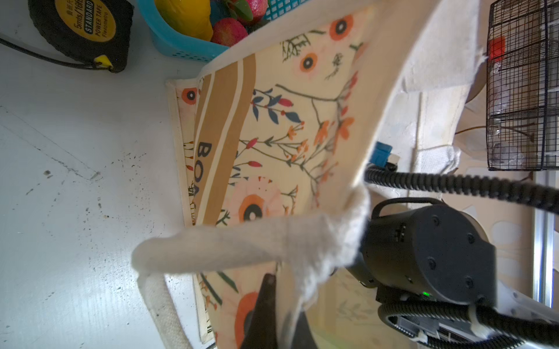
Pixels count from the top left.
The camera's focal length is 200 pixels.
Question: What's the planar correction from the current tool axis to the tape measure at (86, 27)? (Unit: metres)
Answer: The gripper should go 0.178 m left and 0.121 m up.

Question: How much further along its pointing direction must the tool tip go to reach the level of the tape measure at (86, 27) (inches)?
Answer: Still 6.4 in.

